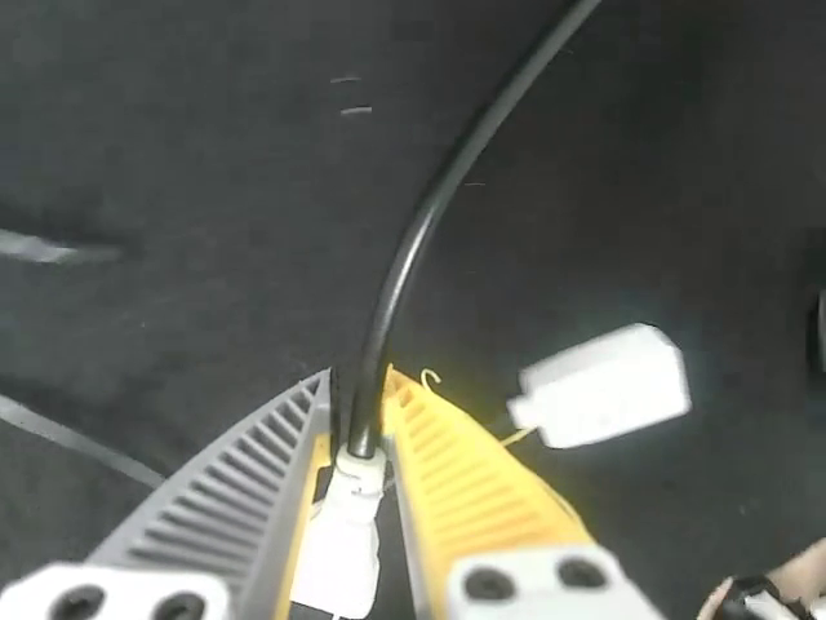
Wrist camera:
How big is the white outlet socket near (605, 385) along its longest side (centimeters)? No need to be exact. Approx. 7cm
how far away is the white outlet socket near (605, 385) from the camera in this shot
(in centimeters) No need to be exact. Approx. 21cm
